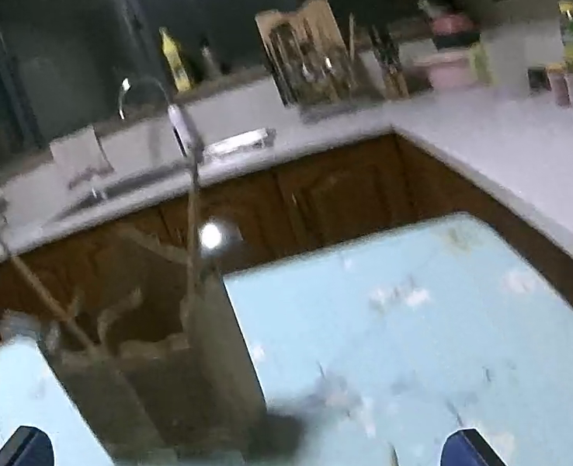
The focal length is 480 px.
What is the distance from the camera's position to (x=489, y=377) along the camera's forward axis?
0.345 metres

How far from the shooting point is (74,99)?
1951mm

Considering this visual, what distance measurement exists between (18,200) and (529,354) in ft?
6.986

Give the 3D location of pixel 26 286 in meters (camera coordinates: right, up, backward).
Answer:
(-0.886, -0.164, -1.460)

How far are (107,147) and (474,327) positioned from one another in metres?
1.765

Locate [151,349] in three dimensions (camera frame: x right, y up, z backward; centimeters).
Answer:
(-9.4, -8.0, -31.7)

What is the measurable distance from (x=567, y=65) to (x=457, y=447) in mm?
1022

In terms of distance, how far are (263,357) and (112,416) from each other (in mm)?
171

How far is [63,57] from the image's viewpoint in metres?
1.899

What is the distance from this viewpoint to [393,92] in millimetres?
1627

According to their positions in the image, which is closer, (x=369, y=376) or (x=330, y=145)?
(x=369, y=376)

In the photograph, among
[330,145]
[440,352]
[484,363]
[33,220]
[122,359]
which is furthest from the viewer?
[33,220]

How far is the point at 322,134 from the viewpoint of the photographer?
54.44 inches

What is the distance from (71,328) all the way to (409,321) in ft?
1.031

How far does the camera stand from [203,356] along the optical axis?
31.0 cm

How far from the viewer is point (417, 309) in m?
0.471

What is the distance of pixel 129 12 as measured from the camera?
184.3 centimetres

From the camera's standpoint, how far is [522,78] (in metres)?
1.100

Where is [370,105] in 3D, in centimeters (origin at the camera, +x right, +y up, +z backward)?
(30.5, 46.2, -166.6)

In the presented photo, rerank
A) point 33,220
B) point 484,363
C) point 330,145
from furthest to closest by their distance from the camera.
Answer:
point 33,220, point 330,145, point 484,363

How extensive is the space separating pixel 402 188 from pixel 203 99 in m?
0.881

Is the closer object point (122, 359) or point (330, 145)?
point (122, 359)

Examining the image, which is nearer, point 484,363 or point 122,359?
point 122,359
